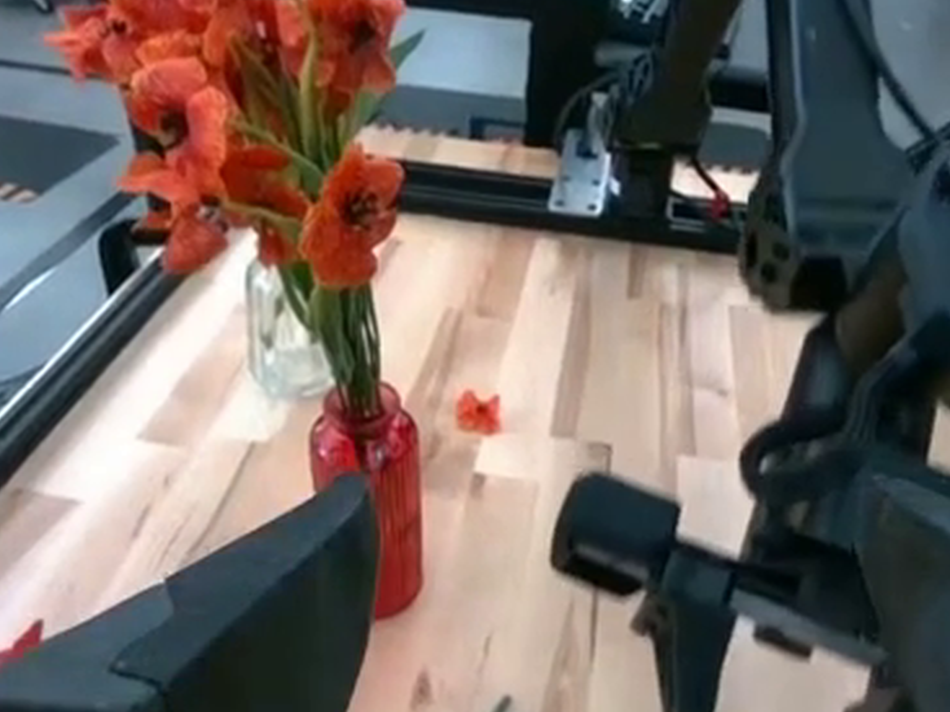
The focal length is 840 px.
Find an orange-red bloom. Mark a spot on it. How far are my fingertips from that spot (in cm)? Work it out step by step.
Where the fingertips would meet: at (626, 511), depth ≈ 11.0 cm
Orange-red bloom: at (353, 213), depth ≈ 20.6 cm
Forward = object depth − fingertip depth = 20.6 − 11.0 = 9.6 cm
Right of the fingertips ≈ -5.8 cm
Down from the fingertips ≈ -5.6 cm
Total distance = √(forward² + right² + down²) = √(9.6² + (-5.8)² + (-5.6)²) = 12.5 cm
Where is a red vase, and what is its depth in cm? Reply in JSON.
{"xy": [361, 446], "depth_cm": 38.8}
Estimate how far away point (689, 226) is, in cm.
78.3
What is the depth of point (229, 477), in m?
0.518
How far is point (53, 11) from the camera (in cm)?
357.4
